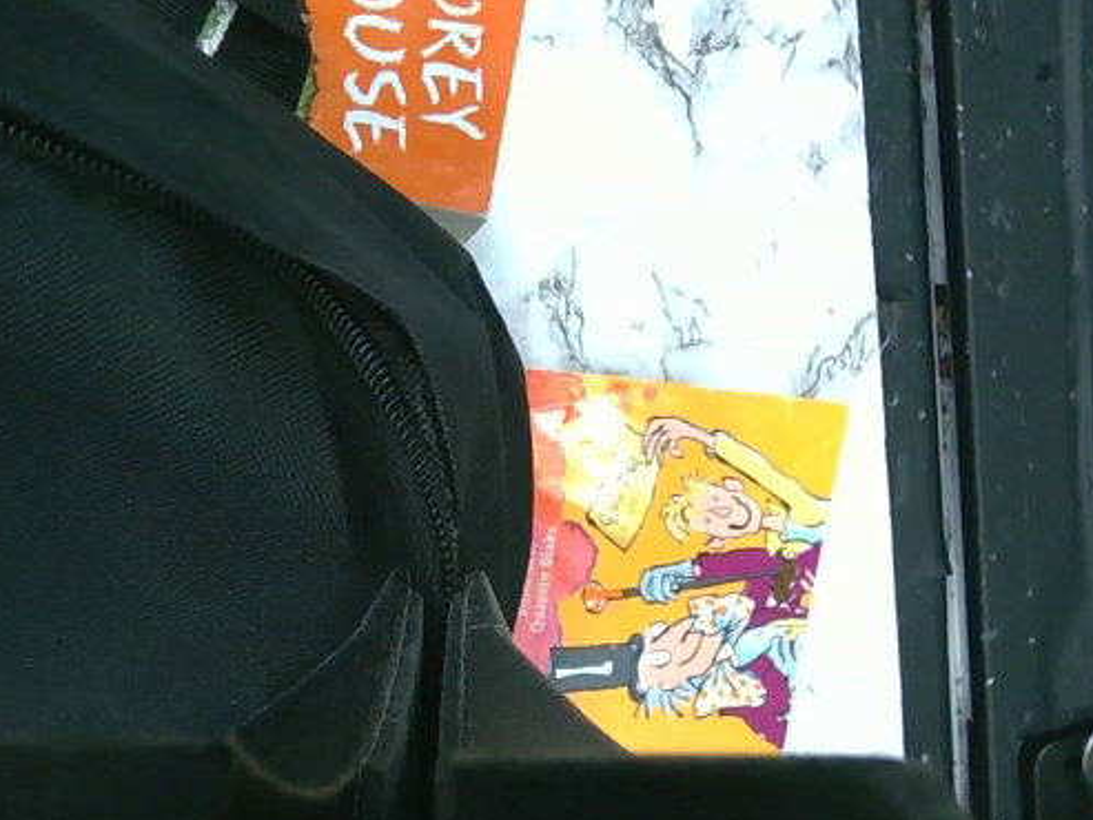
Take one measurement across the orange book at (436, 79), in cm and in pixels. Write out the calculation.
True size: about 5.4 cm
Edge pixels: (311, 79), (511, 79)
Apparent size = 511 - 311 = 200 px
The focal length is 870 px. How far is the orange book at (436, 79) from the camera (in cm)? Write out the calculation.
Depth = focal length * true size / apparent size = 870 * 5.4 / 200 = 23.5 cm
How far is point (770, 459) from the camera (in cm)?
26.9
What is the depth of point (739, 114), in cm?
28.0
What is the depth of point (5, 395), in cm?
18.9
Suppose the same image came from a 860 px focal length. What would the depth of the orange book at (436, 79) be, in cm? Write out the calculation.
Depth = focal length * true size / apparent size = 860 * 5.4 / 200 = 23.2 cm
